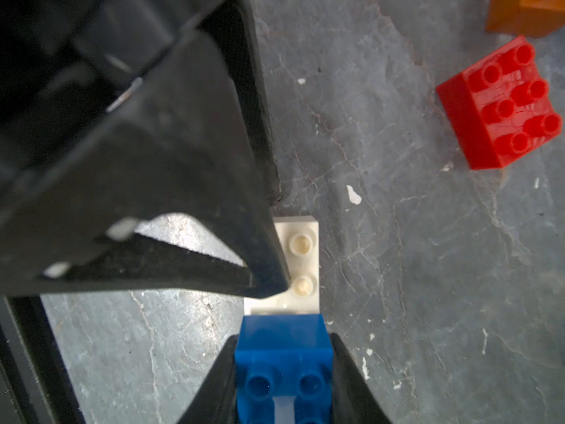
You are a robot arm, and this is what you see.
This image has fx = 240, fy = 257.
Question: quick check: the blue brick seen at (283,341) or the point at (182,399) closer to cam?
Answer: blue brick seen at (283,341)

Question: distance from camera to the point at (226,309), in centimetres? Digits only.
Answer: 13.8

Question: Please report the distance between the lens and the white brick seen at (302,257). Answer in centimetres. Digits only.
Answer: 9.5

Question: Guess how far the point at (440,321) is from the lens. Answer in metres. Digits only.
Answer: 0.142

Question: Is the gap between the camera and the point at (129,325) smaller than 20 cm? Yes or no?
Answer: yes

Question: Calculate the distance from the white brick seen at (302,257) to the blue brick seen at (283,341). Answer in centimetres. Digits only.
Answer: 2.9

